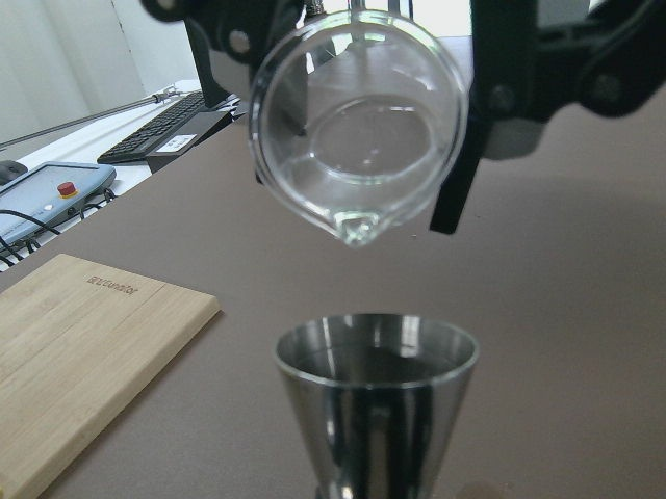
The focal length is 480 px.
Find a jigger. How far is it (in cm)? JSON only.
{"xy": [380, 434], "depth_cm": 10.0}
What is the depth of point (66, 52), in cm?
221.7
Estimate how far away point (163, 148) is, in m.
0.954
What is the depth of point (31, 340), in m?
0.437
